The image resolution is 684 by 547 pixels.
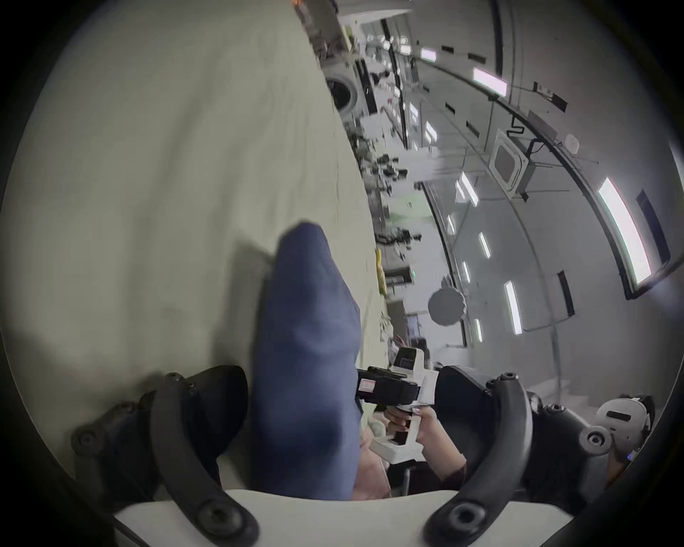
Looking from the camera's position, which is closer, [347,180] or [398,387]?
[398,387]

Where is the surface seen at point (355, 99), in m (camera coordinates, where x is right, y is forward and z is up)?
(0.114, 1.320, 1.508)

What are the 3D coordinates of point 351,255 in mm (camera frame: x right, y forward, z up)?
(18, 417, 38)

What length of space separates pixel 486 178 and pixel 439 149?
92.50 inches

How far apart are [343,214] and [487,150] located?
28.890 ft

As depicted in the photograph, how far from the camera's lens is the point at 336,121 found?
57.2 centimetres

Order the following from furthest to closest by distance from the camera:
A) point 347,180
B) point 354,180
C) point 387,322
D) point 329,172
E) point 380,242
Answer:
point 380,242 > point 387,322 > point 354,180 > point 347,180 > point 329,172

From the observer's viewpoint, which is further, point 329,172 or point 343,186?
point 343,186

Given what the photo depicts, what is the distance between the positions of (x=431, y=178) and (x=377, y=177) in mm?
3611

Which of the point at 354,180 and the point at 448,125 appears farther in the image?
the point at 448,125

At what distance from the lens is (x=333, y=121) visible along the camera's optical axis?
0.50 m

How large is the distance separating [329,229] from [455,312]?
4214 millimetres

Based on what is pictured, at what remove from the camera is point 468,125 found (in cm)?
588.5

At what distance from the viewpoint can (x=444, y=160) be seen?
20.164 feet

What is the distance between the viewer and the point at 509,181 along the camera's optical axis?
8.815 feet

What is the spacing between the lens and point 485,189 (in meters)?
6.58

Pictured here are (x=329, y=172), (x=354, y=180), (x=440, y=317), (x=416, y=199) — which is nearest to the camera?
(x=329, y=172)

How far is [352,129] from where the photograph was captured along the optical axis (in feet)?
22.46

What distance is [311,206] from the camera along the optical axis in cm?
22.5

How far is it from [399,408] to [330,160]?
1.562ft

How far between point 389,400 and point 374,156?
6.92 m

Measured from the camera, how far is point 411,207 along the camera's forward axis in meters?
5.62

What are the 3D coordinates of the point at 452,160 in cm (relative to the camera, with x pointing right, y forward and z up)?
(414.3, 610.1, 427.8)
